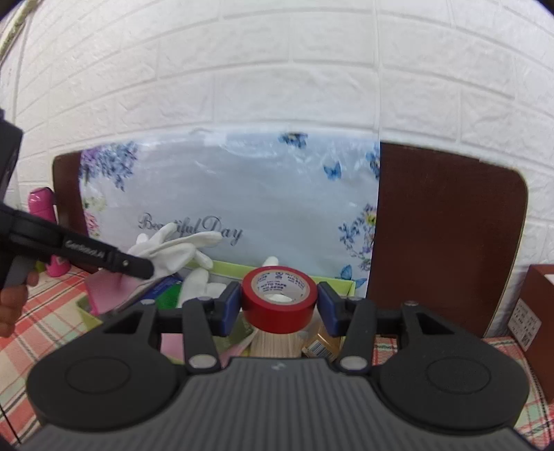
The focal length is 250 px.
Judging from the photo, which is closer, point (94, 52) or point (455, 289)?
point (455, 289)

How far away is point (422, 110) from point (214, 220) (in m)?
0.281

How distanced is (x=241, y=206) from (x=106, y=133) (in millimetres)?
293

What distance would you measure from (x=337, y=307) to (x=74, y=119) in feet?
1.845

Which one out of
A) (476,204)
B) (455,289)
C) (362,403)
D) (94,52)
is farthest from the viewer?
(94,52)

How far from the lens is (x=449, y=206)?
23.8 centimetres

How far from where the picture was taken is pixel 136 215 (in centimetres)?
34.7

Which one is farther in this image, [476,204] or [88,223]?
[88,223]

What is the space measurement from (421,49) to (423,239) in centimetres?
22.2

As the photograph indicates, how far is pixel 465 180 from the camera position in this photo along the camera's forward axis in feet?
0.741

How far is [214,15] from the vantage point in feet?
0.834

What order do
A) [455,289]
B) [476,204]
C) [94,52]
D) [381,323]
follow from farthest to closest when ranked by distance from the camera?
[94,52], [455,289], [476,204], [381,323]

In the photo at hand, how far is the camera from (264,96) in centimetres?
27.8

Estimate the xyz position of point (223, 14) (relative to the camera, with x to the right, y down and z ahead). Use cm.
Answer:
(-7.1, -27.8, 25.2)

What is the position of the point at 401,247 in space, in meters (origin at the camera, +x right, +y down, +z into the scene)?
(0.140, 0.025, 0.265)

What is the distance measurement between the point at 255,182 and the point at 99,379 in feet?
0.853

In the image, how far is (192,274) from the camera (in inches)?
10.73

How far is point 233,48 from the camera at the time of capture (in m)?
0.266

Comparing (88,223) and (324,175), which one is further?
(88,223)

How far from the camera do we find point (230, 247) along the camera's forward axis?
318 millimetres

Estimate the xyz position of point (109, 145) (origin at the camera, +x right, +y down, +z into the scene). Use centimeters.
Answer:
(-27.1, -12.7, 33.7)

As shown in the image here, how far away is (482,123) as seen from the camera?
21.6 cm

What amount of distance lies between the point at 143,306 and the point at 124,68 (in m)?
0.415
